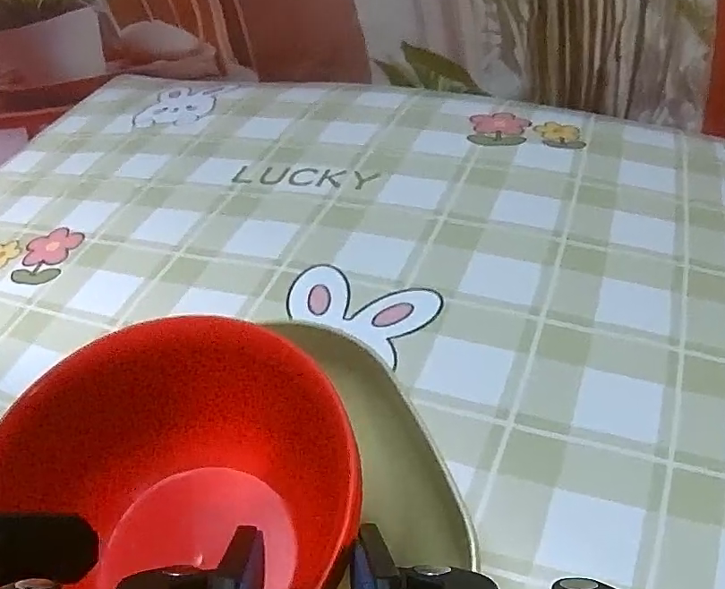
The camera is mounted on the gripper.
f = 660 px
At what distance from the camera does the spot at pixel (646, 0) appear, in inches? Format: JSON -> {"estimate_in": 16.9}
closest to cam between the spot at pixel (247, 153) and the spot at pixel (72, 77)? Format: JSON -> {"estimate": "spot at pixel (247, 153)"}
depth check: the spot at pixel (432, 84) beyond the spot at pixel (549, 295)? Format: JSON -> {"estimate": true}
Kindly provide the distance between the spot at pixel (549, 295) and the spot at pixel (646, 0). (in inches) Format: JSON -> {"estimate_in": 11.0}
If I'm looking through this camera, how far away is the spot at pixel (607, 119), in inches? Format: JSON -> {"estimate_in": 17.8}
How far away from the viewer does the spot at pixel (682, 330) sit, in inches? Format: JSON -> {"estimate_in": 11.3}
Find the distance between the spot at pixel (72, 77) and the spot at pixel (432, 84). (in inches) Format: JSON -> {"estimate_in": 15.3}
